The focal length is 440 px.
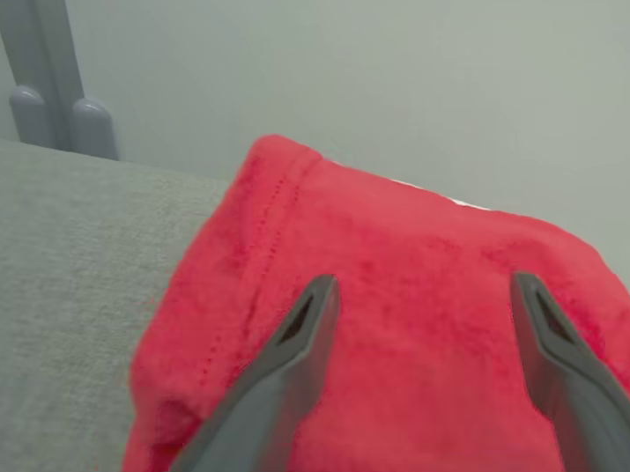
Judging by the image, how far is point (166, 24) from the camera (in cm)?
48.8

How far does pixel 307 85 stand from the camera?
50.7 centimetres

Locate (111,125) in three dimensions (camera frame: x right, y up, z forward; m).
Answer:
(-0.238, 0.131, 0.579)

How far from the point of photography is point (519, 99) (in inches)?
18.75

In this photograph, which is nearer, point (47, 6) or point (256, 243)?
point (256, 243)

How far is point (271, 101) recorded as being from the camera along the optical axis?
1.730ft

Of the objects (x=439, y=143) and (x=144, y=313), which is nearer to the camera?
(x=144, y=313)

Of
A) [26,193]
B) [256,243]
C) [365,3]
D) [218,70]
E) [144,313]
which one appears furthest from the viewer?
[218,70]

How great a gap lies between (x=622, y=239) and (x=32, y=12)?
79.0cm

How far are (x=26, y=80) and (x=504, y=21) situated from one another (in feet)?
1.740

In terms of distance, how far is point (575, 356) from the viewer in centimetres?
7.2

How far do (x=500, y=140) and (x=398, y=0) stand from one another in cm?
20.3

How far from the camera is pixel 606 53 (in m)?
0.428

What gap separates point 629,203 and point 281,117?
1.606ft

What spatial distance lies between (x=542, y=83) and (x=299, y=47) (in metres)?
0.274

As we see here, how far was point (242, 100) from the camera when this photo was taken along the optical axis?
531 millimetres

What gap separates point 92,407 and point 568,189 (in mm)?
582

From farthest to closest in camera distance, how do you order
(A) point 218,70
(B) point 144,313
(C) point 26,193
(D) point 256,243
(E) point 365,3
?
(A) point 218,70 → (E) point 365,3 → (C) point 26,193 → (B) point 144,313 → (D) point 256,243

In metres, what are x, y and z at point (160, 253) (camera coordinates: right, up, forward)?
(-0.070, -0.008, 0.221)

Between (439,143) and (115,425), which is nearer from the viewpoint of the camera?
(115,425)

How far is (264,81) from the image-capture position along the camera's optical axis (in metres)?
0.513

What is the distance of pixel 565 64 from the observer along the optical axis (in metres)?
0.443

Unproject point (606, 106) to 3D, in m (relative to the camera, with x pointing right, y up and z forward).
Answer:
(0.344, 0.157, 0.464)
